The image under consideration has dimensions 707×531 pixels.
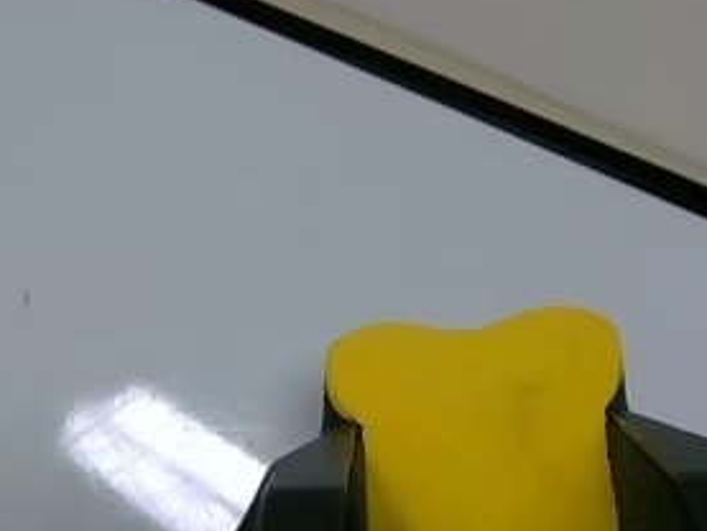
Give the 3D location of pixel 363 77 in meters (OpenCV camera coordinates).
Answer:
(0.002, -0.027, 0.151)

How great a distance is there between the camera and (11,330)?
0.141 m

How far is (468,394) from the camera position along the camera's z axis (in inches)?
4.06

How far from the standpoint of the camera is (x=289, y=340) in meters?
0.132

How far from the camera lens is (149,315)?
13.8 cm

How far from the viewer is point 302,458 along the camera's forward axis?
0.309 ft

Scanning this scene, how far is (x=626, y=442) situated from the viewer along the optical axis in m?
0.094

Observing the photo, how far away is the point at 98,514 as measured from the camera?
125mm

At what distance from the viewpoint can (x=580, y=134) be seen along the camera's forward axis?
0.143 meters

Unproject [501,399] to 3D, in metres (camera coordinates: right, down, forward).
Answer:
(0.015, 0.014, 0.102)

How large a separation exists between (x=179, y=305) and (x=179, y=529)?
3.1 cm

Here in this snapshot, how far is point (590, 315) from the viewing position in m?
0.109

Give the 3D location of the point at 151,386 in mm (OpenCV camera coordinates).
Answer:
(-26, 16, 133)
